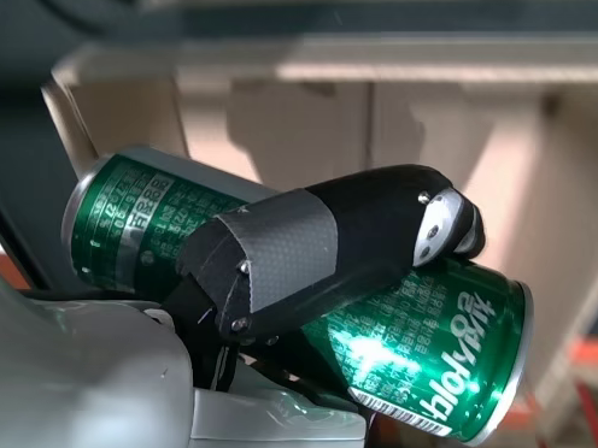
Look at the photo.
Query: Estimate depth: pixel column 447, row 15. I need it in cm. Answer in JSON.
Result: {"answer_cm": 18.4}
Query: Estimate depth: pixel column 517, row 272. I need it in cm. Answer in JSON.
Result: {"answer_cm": 28.5}
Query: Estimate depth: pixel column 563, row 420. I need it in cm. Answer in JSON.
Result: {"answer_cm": 144.0}
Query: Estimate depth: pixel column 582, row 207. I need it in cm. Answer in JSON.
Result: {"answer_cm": 21.0}
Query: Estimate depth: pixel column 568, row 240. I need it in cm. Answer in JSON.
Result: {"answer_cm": 22.2}
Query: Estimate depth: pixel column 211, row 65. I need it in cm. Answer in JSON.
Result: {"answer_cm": 16.1}
